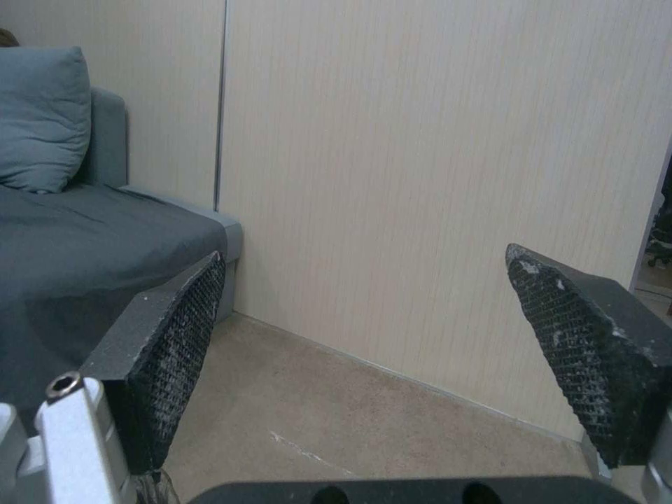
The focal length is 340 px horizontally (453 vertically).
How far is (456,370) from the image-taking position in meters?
1.062

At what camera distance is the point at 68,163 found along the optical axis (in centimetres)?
112.6

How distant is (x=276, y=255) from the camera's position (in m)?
1.207

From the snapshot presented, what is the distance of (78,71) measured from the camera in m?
1.158

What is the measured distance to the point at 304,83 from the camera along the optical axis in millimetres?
1066

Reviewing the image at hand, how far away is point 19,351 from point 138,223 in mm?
431

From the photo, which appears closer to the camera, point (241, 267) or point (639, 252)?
point (639, 252)

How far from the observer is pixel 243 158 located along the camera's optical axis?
1185 mm

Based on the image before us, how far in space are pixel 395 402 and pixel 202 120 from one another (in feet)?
3.167

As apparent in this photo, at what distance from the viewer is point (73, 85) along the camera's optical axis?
1.147 metres

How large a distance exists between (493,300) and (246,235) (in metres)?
0.831

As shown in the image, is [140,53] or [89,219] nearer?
[89,219]

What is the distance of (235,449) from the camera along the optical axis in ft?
2.560

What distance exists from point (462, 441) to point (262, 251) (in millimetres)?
780

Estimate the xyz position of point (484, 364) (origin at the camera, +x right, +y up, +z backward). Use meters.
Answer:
(0.444, -0.247, -1.029)

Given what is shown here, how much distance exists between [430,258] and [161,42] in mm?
1090

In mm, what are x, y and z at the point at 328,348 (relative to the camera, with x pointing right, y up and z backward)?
(-27, -243, -1190)

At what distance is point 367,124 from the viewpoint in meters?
1.024

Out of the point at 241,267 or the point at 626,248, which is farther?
the point at 241,267

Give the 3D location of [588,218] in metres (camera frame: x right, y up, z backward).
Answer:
(0.646, 0.072, -0.870)

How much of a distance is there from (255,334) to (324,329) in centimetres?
23.9
